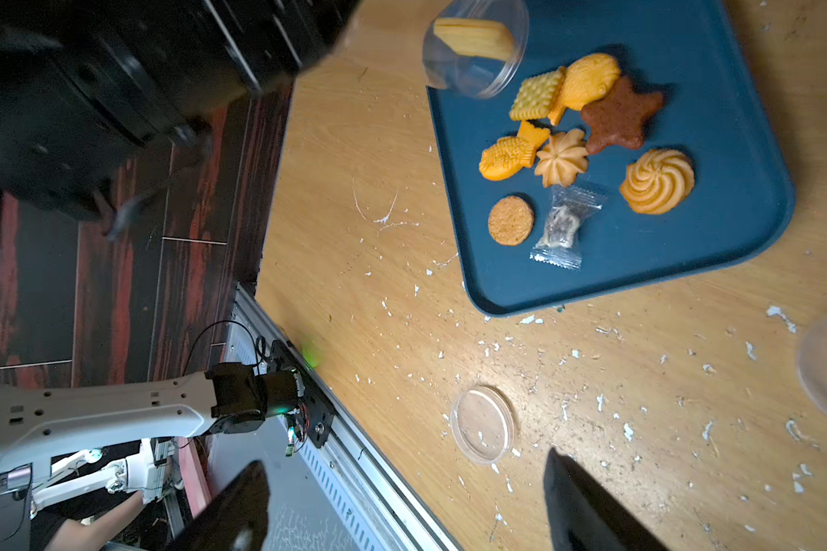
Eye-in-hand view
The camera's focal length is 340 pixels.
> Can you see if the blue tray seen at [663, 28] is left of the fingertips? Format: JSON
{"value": false}
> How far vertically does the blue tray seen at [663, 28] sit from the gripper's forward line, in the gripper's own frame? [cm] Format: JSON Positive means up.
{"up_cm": 13}
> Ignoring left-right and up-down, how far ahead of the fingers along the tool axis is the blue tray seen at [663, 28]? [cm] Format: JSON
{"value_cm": 23}
